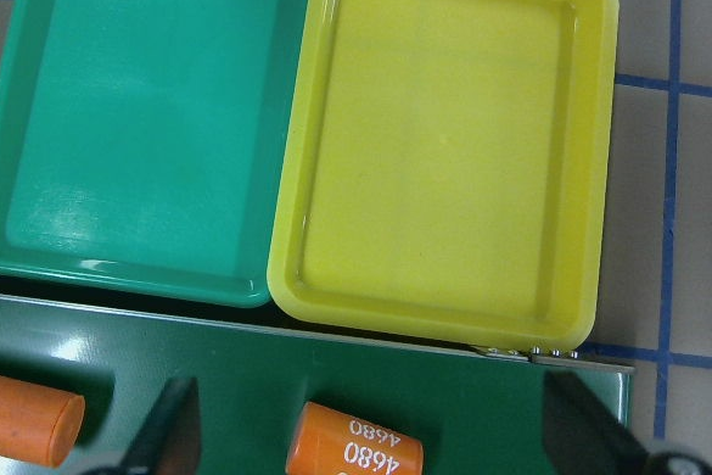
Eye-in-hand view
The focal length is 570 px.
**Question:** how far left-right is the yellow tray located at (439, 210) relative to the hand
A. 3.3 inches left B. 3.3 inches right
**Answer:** B.

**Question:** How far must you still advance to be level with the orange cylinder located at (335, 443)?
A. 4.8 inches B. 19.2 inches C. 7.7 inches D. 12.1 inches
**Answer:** C.

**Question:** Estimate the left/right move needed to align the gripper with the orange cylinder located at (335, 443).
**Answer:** 0.2 inches left

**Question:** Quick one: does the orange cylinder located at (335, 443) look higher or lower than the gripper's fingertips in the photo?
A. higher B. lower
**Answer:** B.

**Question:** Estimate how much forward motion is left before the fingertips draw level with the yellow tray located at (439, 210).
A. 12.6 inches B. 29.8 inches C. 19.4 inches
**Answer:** A.

